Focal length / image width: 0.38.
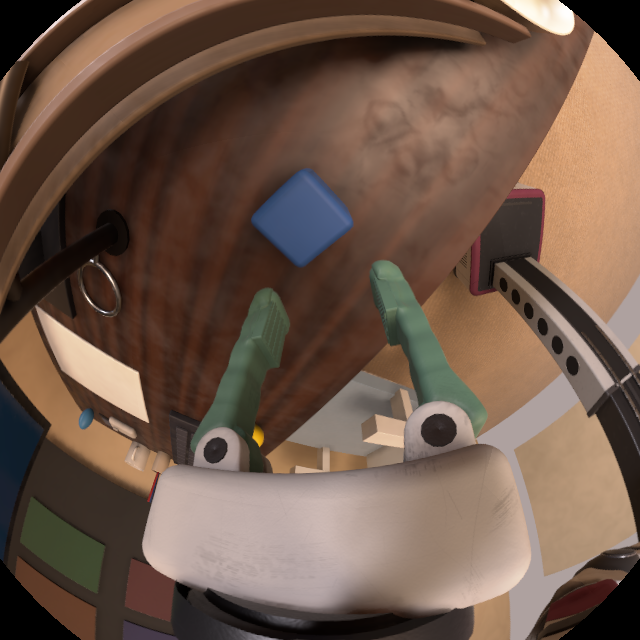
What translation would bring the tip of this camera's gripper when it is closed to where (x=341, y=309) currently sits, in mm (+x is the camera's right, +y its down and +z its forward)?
(20, 1, 128)

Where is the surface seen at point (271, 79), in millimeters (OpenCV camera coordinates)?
(-40, -196, 123)

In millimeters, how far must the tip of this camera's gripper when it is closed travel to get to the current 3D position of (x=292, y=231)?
58

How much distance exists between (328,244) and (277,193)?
0.165 ft

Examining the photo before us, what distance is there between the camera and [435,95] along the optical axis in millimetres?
123

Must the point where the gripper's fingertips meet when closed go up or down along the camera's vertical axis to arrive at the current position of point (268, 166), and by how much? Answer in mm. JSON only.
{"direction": "up", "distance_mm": 119}

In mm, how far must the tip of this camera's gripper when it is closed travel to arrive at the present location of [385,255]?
117

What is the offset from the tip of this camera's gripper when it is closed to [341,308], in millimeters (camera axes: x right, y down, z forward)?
(20, 0, 127)

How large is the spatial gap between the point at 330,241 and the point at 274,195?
5.0 cm

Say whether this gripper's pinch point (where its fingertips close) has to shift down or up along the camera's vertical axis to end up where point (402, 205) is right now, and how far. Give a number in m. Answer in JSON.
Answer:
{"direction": "up", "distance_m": 0.091}

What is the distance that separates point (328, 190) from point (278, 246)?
54 millimetres

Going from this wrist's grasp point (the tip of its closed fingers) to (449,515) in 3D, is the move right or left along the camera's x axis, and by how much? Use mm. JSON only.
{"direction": "right", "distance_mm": 17}

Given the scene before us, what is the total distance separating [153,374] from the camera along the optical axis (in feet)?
1.173

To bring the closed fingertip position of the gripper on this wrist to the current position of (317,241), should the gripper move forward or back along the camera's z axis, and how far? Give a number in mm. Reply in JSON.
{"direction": "forward", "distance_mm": 26}

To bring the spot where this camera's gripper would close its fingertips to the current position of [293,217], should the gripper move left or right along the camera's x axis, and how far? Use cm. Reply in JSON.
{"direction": "left", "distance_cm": 2.2}

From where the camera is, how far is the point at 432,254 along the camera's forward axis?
0.718 ft

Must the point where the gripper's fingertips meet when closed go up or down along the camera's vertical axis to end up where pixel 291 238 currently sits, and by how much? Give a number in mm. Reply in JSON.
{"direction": "up", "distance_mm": 44}

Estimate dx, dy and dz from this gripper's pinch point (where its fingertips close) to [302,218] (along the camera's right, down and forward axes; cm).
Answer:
(-1.6, -5.6, 1.6)

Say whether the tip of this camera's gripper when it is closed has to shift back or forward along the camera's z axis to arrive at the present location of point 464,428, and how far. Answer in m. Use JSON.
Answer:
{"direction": "back", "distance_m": 0.088}

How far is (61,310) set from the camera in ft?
0.828
